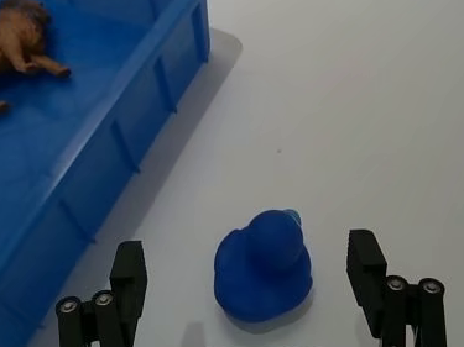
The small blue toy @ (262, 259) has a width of 43 millimetres.
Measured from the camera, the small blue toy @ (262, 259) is 211 millimetres away.
